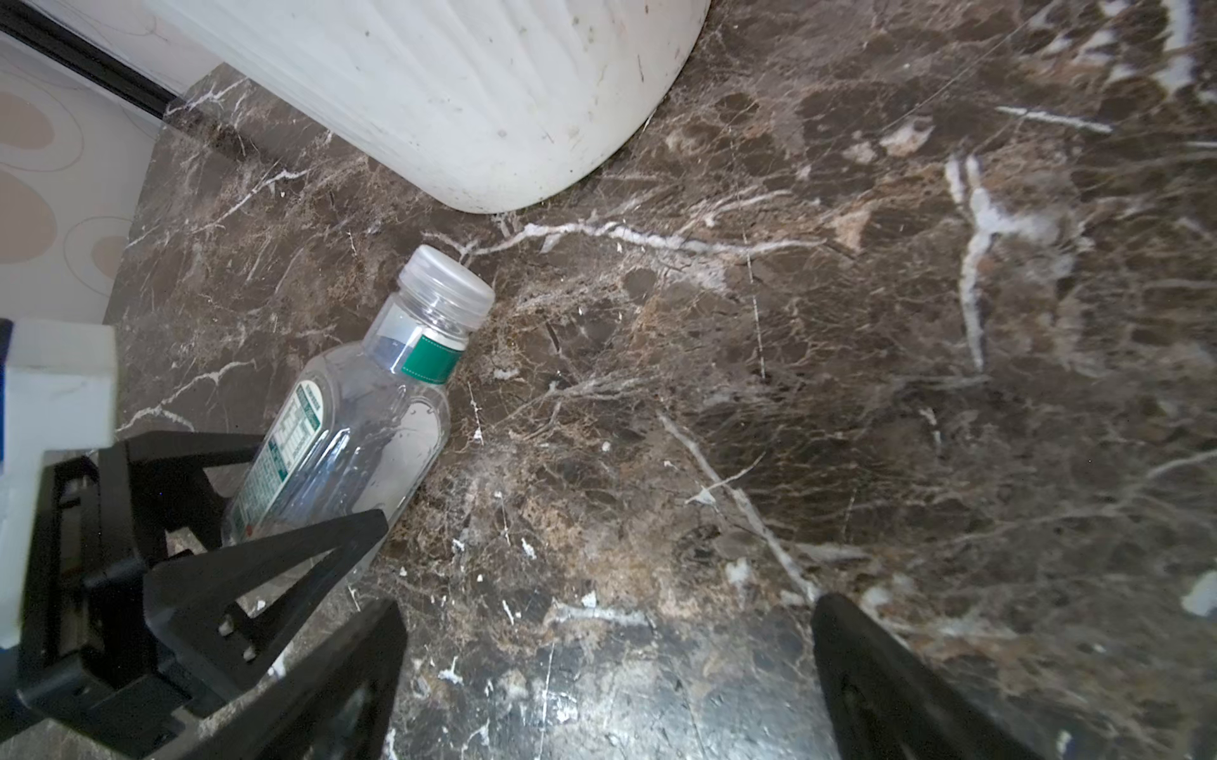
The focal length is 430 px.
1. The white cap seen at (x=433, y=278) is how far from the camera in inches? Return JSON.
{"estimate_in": 6.6}
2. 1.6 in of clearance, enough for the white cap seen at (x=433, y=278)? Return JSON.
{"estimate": true}
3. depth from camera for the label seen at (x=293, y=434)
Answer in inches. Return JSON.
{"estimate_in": 7.2}
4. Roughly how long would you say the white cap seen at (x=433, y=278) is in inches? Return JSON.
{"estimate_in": 1.5}
